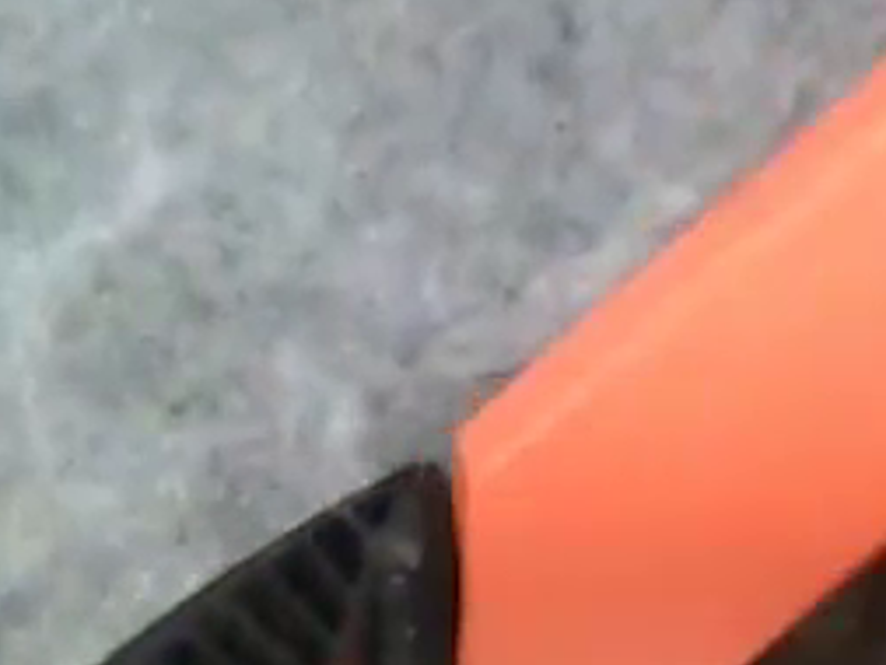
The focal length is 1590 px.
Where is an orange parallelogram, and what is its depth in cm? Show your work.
Location: (765, 404)
Endpoints: (617, 289), (856, 568)
Span in pixels = sqrt((856 - 617)**2 + (568 - 289)**2) = 367 px
True span ~ 2.6 cm
Depth = focal length * true span / span in pixels = 1590 * 2.6 / 367 = 11.3 cm
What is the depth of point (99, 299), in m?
0.116
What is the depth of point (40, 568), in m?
0.123
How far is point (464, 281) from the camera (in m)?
0.116
